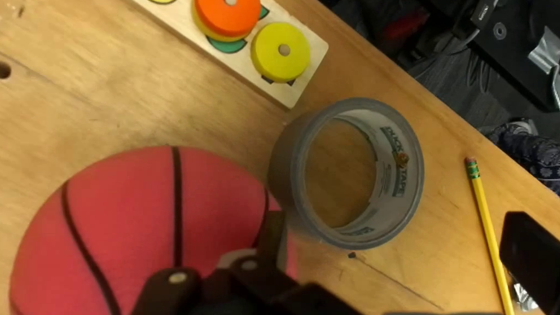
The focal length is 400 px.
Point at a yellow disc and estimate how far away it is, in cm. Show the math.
Pixel: (269, 58)
Edges: (258, 32), (302, 73)
Apparent size = √((302 − 258)² + (73 − 32)²) = 60 px
Real size ≈ 3.6 cm
Depth = focal length × real size ÷ apparent size = 400 × 3.6 ÷ 60 = 24.0 cm
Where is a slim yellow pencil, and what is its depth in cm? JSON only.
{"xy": [487, 227], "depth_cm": 33.2}
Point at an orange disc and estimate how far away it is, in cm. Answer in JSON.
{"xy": [216, 8], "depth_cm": 22.2}
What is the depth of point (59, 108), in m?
0.222
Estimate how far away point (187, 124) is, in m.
0.247
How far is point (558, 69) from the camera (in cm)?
49.9
